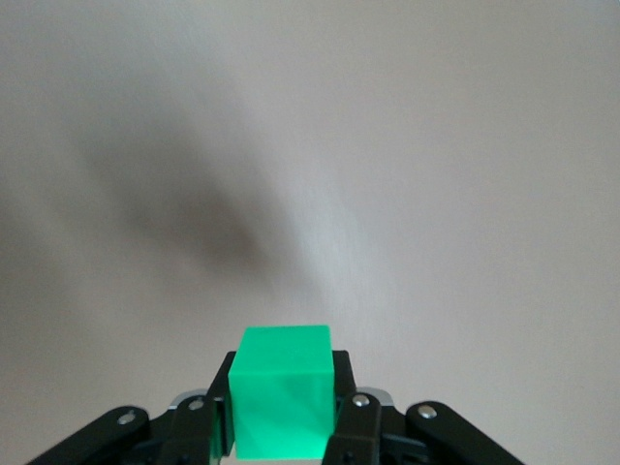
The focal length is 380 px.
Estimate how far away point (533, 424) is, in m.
0.301
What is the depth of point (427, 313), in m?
0.284
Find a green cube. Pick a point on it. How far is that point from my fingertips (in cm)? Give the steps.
Where the fingertips would meet: pixel (287, 370), depth ≈ 16.4 cm
Green cube: pixel (285, 403), depth ≈ 12.1 cm
Ahead = object depth - fingertip depth = 12.1 - 16.4 = -4.3 cm
Right of the fingertips ≈ 0.2 cm
Down from the fingertips ≈ -0.5 cm
Total distance = sqrt(ahead^2 + right^2 + down^2) = sqrt((-4.3)^2 + 0.2^2 + (-0.5)^2) = 4.3 cm
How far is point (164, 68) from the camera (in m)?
0.250
